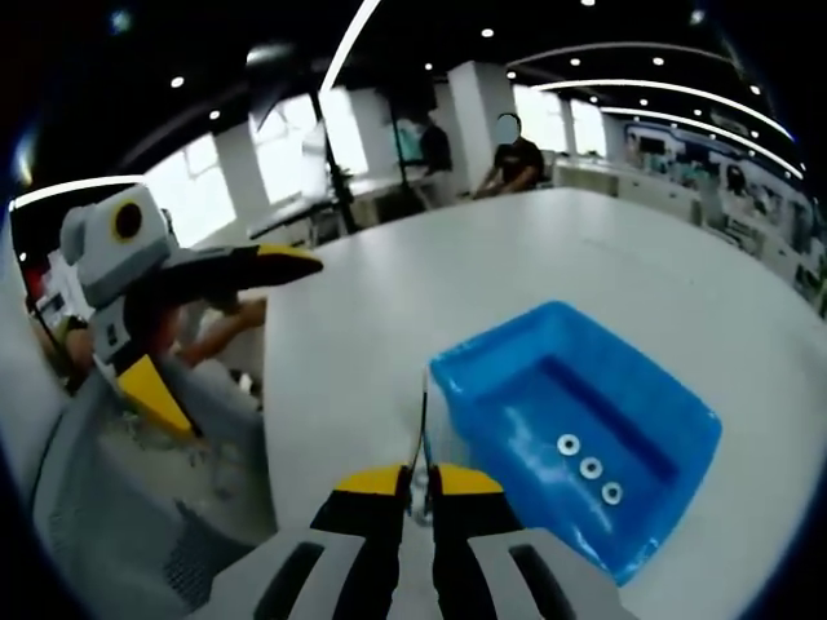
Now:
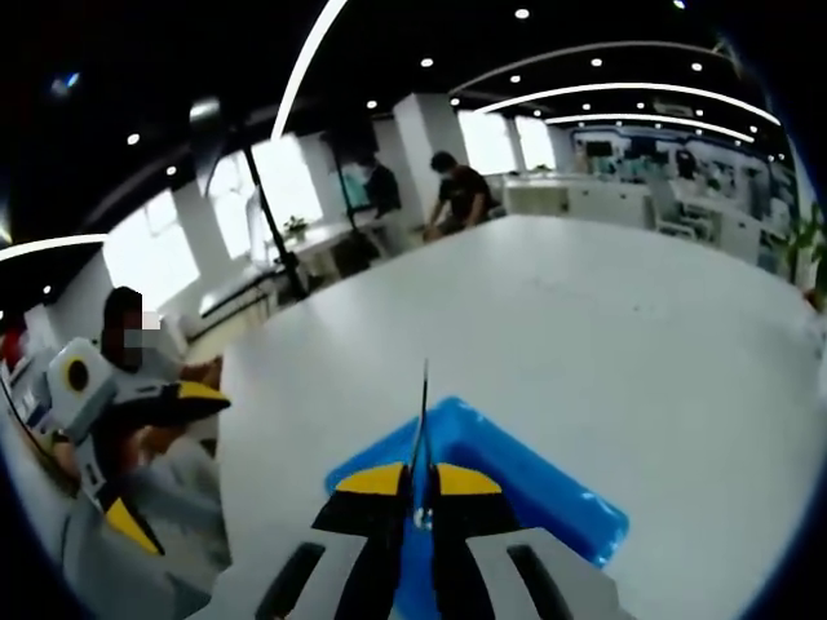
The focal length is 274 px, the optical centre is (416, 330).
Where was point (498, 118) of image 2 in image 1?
[553, 98]
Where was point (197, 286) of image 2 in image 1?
[232, 226]
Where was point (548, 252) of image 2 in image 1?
[606, 222]
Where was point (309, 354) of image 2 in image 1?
[371, 275]
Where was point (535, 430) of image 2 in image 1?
hidden
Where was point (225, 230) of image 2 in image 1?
[266, 175]
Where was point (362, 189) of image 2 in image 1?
[416, 144]
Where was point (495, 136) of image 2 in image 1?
[549, 115]
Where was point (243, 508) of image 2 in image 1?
[288, 419]
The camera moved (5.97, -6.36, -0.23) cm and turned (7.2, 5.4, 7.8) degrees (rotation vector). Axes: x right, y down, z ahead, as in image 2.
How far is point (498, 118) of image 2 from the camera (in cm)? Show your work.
Match in image 1: (553, 98)
Lens distortion: too large to triangulate
Depth ~ 375.2 cm
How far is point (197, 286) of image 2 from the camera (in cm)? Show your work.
Match in image 1: (232, 226)
Lens distortion: too large to triangulate
Depth ~ 292.3 cm
